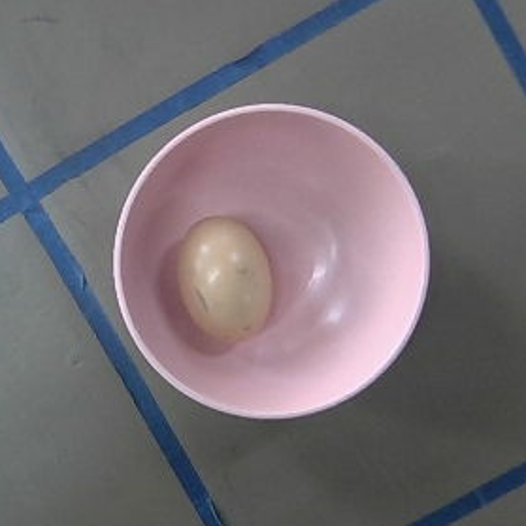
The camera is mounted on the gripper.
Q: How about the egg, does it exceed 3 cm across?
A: yes
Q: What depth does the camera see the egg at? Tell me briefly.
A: Roughly 39.1 cm from the viewpoint.
